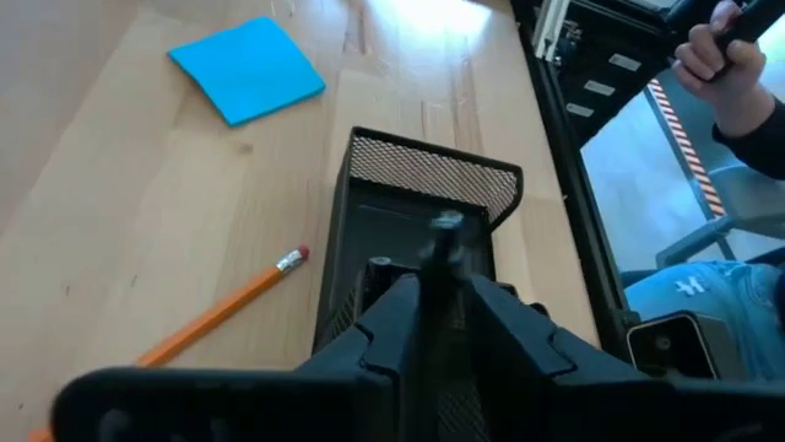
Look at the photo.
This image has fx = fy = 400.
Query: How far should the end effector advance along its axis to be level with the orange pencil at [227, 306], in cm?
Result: It's 7 centimetres.
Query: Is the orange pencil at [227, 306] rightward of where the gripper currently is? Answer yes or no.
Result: no
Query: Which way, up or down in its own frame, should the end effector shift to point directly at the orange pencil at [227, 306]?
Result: Go down.
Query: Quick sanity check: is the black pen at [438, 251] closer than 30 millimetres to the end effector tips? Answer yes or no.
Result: yes
